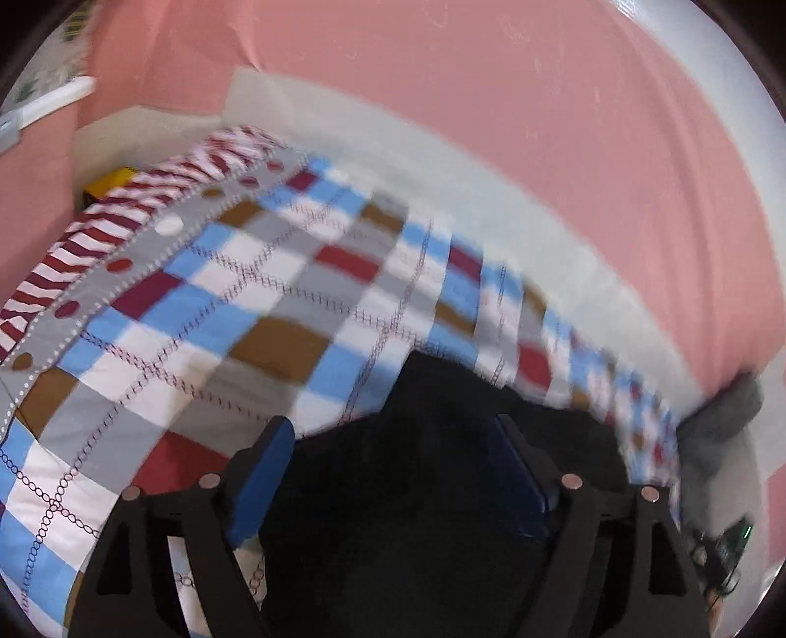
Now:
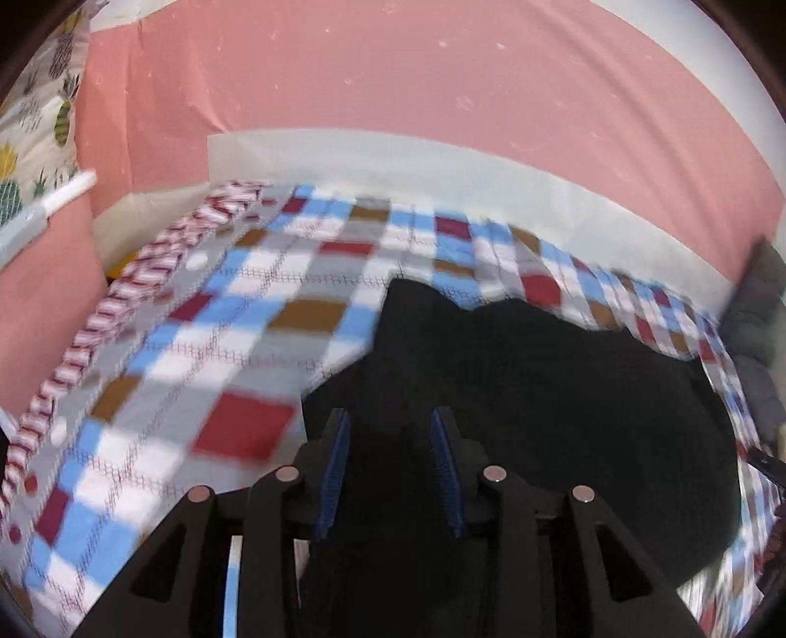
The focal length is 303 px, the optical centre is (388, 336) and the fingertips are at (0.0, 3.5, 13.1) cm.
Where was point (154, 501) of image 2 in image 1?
[88, 544]
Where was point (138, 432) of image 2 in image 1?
[67, 459]
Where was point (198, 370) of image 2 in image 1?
[140, 389]
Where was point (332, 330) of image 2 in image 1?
[307, 373]
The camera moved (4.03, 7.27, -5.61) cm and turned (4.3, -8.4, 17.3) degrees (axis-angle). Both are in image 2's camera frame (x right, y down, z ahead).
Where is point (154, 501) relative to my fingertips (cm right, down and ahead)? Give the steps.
Match in image 1: (88, 544)
Lens distortion: too large to triangulate
Depth ~ 15.2 cm
Right of the camera ~ -17.8 cm
Down from the camera ~ 12.6 cm
From the fingertips = (right, down, depth) - fingertips = (-17.8, 12.6, 15.2) - (0.0, 3.5, 13.1) = (-17.8, 9.1, 2.1) cm
If I closed now, would that point be between the fingertips? no
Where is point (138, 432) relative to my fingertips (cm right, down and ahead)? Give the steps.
Match in image 1: (67, 459)
Lens distortion: too large to triangulate
Depth ~ 18.5 cm
Right of the camera ~ -21.6 cm
Down from the camera ~ 8.3 cm
From the fingertips = (right, down, depth) - fingertips = (-21.6, 8.3, 18.5) - (0.0, 3.5, 13.1) = (-21.6, 4.8, 5.4) cm
If I closed now, would that point be between the fingertips? no
